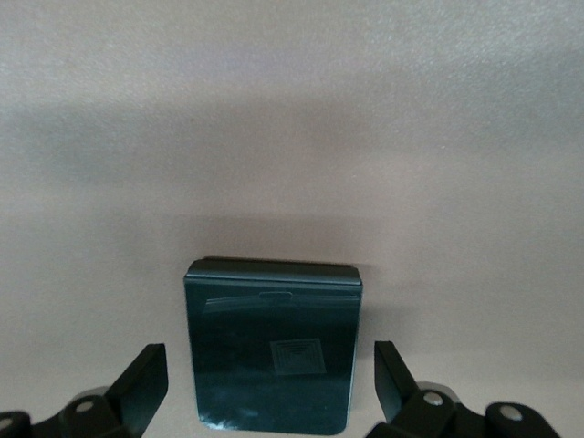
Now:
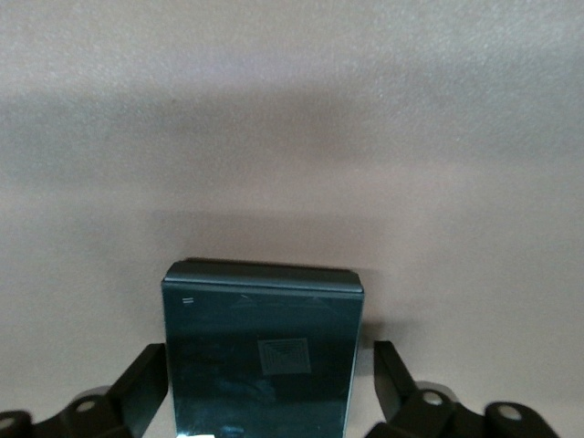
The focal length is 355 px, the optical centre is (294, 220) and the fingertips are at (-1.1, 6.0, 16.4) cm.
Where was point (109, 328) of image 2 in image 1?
[136, 321]
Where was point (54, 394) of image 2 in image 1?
[88, 381]
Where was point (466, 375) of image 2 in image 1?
[460, 359]
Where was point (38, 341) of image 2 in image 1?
[75, 333]
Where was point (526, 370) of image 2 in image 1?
[515, 355]
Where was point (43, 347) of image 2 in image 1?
[79, 338]
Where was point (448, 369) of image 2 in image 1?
[443, 353]
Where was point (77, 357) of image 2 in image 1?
[108, 347]
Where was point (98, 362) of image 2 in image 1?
[126, 352]
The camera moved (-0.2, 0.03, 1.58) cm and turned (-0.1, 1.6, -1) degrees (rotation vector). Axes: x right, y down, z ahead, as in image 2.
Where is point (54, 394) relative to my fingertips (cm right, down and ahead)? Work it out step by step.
Match in image 1: (88, 381)
Lens distortion: small
Corrected for the turn = (88, 381) rotated by (0.1, -1.6, 1) degrees = (72, 379)
Shift in x = 72 − 54 = 18 px
Pixels from centre = 72 − 294 = -222 px
Depth = (focal length × move right − pixels from centre × move ahead) ÷ shift = (355 × (-0.2) − (-222) × 1.58) ÷ 18 = (-71 − (-350.76)) ÷ 18 = 279.76 ÷ 18 = 15.5 cm
Right of the camera ≈ -10.6 cm
Down from the camera ≈ 7.8 cm
From the fingertips = (right, down, depth) − fingertips = (-10.6, 7.8, 15.5) − (-1.1, 6.0, 16.4) = (-9.5, 1.8, -0.9) cm
Would closing now pinch that exact spot? no
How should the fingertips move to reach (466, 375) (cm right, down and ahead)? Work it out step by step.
Match in image 1: (460, 359)
Lens distortion: small
Corrected for the turn = (460, 359) rotated by (0.1, -1.6, 1) degrees = (446, 359)
Shift in x = 446 − 466 = -20 px
Pixels from centre = 446 − 294 = 152 px
Depth = (focal length × move right − pixels from centre × move ahead) ÷ shift = (355 × (-0.2) − 152 × 1.58) ÷ (-20) = (-71 − 240.16) ÷ (-20) = -311.16 ÷ (-20) = 15.6 cm
Right of the camera ≈ 7.7 cm
Down from the camera ≈ 6.9 cm
From the fingertips = (right, down, depth) − fingertips = (7.7, 6.9, 15.6) − (-1.1, 6.0, 16.4) = (8.8, 0.9, -0.8) cm
Would closing now pinch that exact spot? no
